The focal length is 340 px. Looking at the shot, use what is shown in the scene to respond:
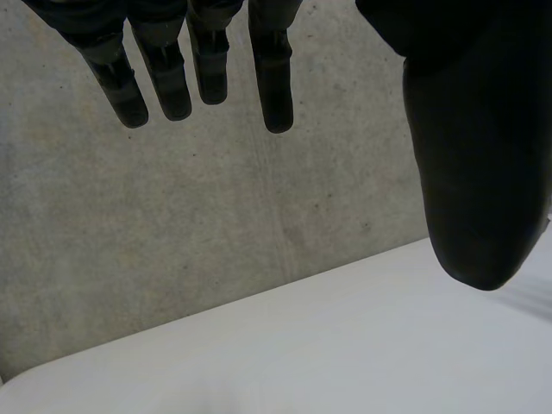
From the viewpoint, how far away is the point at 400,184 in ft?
2.671

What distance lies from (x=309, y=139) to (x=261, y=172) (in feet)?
0.422

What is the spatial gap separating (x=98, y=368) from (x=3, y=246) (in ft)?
0.899

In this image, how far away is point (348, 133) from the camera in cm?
76.3

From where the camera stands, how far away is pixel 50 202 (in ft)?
1.987

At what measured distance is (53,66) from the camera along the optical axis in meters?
0.590

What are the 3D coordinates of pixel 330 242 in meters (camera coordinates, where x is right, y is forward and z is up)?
(0.123, 0.773, -0.075)

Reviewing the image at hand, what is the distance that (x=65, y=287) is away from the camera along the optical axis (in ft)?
2.046

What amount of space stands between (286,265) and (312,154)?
9.80 inches

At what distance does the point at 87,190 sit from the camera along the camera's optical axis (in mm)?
621

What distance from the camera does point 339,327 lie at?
21.27 inches

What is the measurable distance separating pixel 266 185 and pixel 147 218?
0.810 ft

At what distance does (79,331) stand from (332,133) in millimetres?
649

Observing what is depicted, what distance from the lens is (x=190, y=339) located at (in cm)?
60.4

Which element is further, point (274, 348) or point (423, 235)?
point (423, 235)

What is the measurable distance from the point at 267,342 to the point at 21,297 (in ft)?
1.483

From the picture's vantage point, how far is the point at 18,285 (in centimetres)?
60.2

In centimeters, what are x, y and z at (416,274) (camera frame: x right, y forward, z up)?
(27.4, 66.3, -12.7)

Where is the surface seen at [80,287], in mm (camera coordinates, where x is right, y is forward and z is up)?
(-368, 631, -146)
